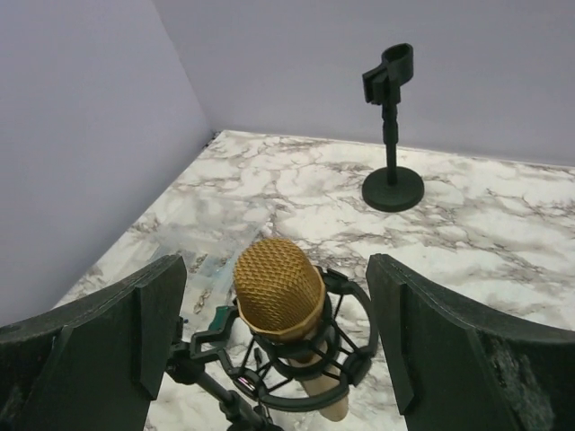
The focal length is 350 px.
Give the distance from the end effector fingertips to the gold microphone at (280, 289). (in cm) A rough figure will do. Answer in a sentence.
From the end effector fingertips to the gold microphone at (280, 289) it is 3 centimeters.
